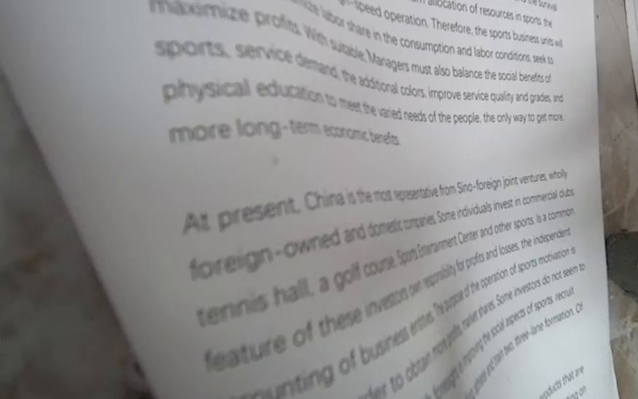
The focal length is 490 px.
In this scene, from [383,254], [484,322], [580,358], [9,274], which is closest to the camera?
[9,274]

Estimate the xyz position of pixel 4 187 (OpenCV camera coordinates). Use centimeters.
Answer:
(-4.9, -0.3, 9.3)

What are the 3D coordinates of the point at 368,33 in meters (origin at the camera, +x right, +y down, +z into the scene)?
(0.013, -0.040, 0.122)

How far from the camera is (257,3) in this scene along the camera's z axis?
10.6 cm

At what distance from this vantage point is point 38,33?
3.59 inches

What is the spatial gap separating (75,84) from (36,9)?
0.041 feet

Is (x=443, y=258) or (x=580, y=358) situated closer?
(x=443, y=258)

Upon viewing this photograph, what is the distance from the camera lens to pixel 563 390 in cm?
17.0

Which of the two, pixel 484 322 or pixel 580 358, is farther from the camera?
pixel 580 358

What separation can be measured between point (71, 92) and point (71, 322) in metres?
0.04

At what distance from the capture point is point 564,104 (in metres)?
0.17

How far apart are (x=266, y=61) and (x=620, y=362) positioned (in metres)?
0.19

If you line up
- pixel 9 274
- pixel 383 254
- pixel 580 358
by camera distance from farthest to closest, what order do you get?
pixel 580 358
pixel 383 254
pixel 9 274

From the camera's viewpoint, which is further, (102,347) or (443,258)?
(443,258)

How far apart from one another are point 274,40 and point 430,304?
77 mm

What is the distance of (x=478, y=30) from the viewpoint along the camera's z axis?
142mm

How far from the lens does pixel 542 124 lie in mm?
160

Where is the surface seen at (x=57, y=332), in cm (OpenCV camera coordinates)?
(-4.3, 2.1, 9.8)

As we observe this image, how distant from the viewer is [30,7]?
0.297ft

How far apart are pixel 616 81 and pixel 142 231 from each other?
189 millimetres

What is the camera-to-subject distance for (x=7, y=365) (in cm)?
9.5

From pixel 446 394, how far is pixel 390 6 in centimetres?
10.0

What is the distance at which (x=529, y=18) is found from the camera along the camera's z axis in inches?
6.07
